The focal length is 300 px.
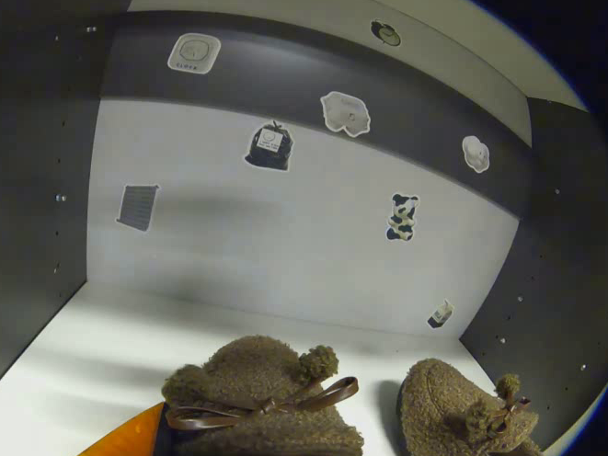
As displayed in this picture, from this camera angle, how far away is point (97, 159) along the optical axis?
20.6 centimetres

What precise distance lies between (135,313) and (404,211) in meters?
0.287

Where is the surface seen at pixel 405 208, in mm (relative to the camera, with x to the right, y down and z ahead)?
(107, -26, 295)

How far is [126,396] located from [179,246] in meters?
0.161

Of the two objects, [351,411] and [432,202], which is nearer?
[351,411]

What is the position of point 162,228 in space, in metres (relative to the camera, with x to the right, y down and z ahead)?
(-0.127, -0.002, 0.244)

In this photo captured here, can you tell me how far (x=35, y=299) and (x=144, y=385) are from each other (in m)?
0.111

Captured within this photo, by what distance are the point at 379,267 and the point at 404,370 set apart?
0.420 feet

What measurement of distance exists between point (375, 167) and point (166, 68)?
0.678ft

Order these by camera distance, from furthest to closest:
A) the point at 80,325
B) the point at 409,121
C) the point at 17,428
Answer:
the point at 409,121, the point at 80,325, the point at 17,428

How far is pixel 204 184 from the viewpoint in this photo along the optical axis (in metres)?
0.241

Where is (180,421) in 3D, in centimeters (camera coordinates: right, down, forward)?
(-3.9, 8.0, 7.8)

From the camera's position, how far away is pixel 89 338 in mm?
167

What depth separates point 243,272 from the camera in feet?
0.914

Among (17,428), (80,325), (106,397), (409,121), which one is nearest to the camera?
(17,428)

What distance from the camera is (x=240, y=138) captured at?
235mm

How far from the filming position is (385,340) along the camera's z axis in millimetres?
326

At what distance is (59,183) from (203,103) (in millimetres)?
137

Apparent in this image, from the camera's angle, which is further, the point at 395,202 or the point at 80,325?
the point at 395,202

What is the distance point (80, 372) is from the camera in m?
0.132

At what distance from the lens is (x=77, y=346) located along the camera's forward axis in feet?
0.502

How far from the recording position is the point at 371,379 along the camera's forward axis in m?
0.245

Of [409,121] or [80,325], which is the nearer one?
[80,325]
